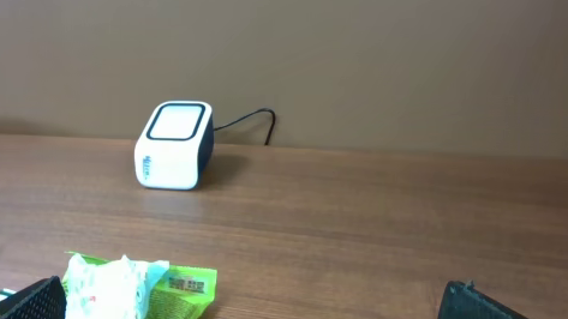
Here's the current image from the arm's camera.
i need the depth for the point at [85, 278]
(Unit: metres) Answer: I'd say 0.288 metres.
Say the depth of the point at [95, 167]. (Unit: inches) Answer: 22.8 inches.
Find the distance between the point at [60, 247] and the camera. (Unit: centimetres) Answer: 40.4 centimetres from the camera.
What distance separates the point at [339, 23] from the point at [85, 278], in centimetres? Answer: roughly 44.8 centimetres
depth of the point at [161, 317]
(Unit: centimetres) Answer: 28.8 centimetres from the camera.
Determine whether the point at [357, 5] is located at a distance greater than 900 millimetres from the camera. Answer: Nope.
